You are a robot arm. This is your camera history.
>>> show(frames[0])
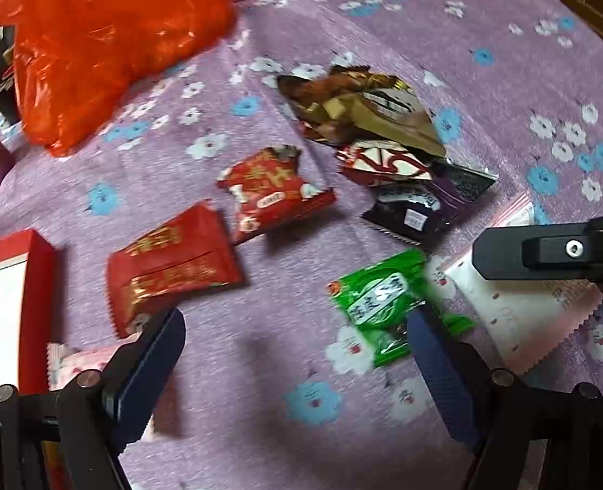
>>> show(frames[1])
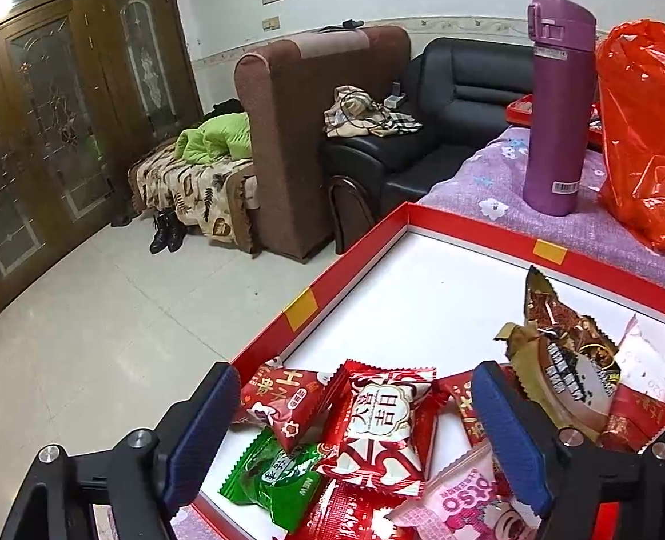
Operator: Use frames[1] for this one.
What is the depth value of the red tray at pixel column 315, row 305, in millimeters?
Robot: 226
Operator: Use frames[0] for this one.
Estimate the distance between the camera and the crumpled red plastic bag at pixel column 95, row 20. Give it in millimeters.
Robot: 199
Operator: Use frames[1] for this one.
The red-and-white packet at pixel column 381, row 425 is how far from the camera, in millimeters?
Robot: 129
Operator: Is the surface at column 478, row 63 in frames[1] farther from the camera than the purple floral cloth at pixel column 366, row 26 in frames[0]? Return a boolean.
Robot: True
